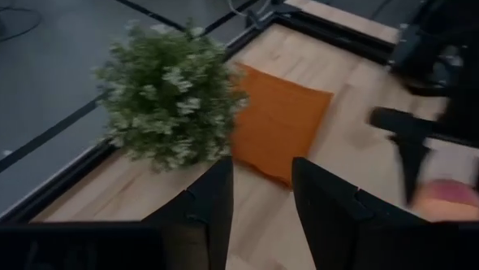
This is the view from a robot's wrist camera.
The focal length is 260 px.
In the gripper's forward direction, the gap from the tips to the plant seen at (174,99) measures 7.1 inches.
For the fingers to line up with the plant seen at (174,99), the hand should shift 3.2 inches to the left.
